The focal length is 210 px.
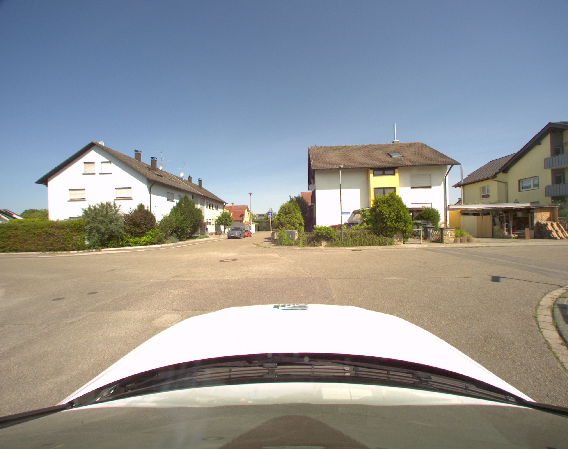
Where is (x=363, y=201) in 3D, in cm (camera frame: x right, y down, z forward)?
(746, -214, 2095)

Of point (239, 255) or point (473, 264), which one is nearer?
point (473, 264)

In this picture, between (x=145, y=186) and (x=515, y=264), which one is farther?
(x=145, y=186)

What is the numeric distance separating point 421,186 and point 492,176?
45.7 feet

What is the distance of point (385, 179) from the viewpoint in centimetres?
2004

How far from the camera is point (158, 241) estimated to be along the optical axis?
19.2m

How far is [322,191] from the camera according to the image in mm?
21228

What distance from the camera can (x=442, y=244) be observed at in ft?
43.9

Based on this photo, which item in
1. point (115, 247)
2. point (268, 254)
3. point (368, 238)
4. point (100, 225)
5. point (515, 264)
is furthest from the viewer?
point (115, 247)

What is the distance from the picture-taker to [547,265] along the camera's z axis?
671 cm

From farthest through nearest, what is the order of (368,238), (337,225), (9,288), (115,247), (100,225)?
(337,225) > (115,247) > (100,225) > (368,238) > (9,288)

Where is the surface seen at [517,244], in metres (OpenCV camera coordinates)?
(13.49, 1.21, 12.49)

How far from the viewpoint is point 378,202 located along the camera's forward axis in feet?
46.8

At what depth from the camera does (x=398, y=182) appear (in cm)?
1994

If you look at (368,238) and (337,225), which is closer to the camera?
(368,238)

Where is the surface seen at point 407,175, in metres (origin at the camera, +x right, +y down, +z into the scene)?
(11.58, -4.62, 20.68)

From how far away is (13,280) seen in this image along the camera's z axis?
6.87m

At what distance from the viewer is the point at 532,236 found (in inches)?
612

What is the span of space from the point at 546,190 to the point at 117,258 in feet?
123

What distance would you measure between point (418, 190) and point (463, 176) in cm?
1771

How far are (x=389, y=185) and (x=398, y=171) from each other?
60.5 inches

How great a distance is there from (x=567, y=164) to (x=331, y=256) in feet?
88.8

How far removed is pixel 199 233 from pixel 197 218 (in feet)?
30.4
